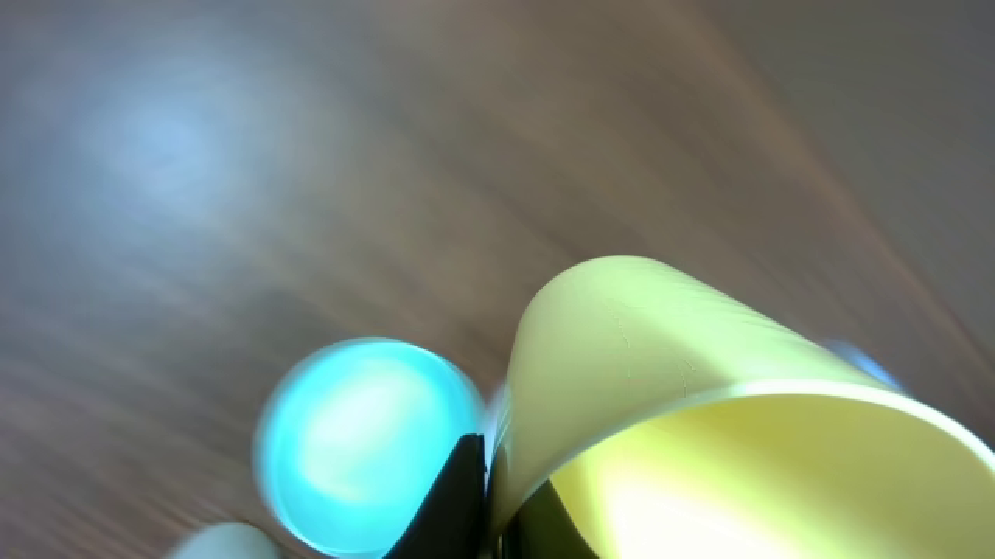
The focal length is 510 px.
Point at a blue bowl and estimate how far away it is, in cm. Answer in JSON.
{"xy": [375, 406], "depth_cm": 32.4}
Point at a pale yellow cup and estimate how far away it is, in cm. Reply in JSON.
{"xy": [723, 447], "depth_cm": 11.5}
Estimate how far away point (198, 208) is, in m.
0.294
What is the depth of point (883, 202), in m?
0.505
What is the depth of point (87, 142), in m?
0.276
